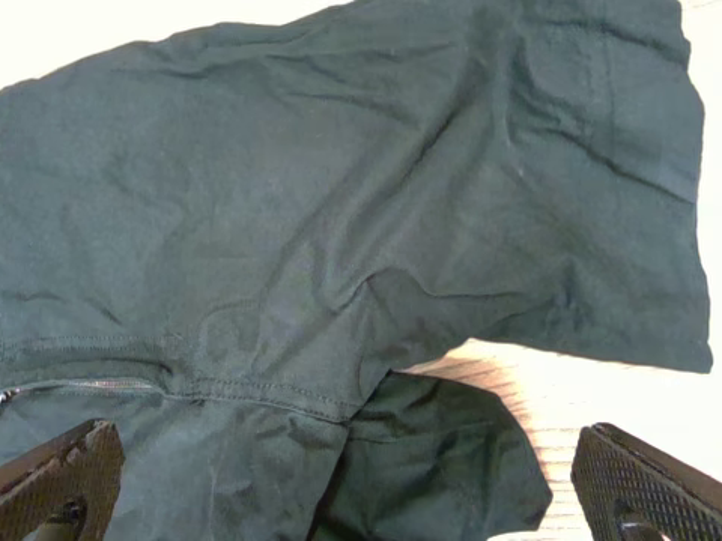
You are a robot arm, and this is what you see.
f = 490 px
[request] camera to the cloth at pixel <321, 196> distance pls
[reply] 298 millimeters
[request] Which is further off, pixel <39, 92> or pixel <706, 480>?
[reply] pixel <39, 92>
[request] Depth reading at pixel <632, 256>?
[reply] 269 millimeters
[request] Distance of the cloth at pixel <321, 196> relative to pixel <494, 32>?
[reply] 142 millimeters
